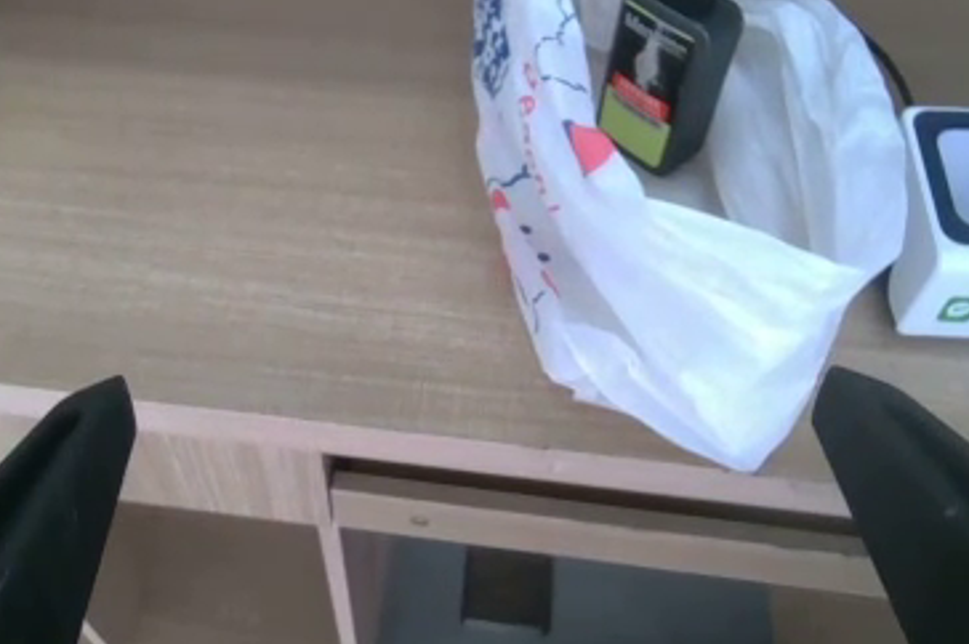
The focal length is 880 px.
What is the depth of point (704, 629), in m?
1.119
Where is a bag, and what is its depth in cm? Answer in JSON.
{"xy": [658, 211], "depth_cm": 34.3}
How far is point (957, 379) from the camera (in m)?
0.458
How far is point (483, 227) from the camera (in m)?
0.508
